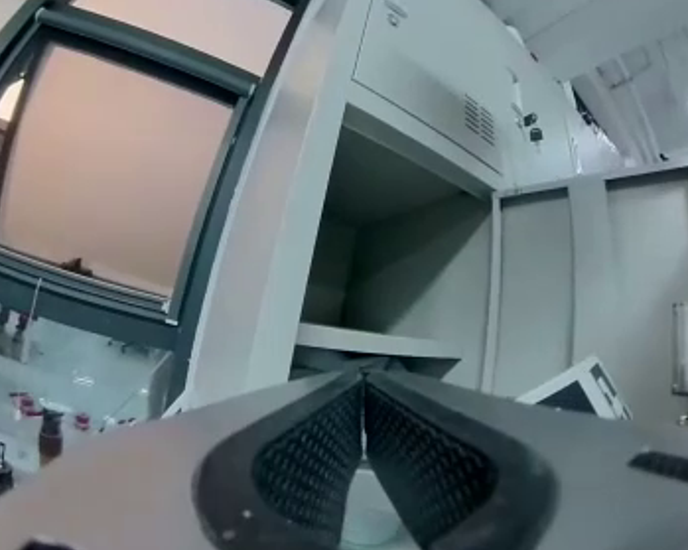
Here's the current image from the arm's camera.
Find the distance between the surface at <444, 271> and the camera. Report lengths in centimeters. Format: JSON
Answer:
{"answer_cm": 45.1}
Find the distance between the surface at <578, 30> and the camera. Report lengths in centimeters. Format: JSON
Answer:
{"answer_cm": 101.9}
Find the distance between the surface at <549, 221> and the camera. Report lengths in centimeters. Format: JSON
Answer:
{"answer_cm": 31.6}
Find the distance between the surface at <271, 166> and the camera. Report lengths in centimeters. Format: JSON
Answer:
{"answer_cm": 34.8}
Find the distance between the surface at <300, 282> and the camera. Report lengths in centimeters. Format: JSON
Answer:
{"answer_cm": 22.5}
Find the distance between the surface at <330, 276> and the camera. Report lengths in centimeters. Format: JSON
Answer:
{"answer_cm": 68.6}
